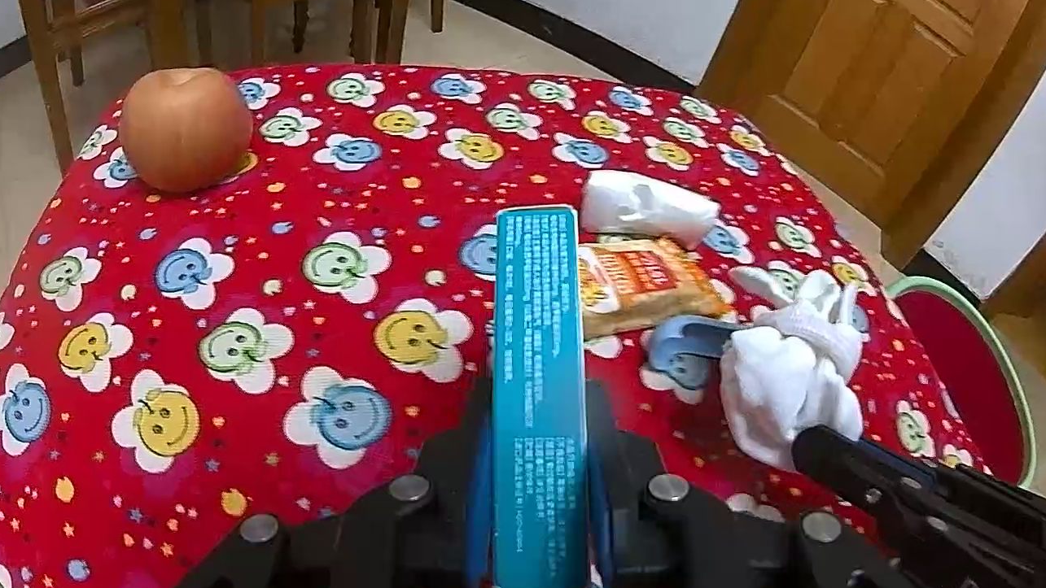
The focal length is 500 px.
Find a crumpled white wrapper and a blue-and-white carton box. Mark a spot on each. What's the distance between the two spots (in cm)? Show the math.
Crumpled white wrapper: at (645, 206), depth ≈ 25.6 cm
Blue-and-white carton box: at (537, 394), depth ≈ 10.0 cm
Difference across the image ≈ 7.8 cm
Depth difference = 25.6 − 10.0 = 15.6 cm
Distance = √(difference across the image² + depth difference²) = √(7.8² + 15.6²) = 17.4 cm
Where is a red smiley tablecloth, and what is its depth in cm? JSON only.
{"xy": [226, 345], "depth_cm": 16.5}
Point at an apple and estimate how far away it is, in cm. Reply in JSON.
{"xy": [186, 129], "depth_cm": 18.9}
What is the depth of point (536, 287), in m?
0.11
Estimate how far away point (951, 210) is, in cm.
125.1
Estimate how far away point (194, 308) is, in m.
0.17
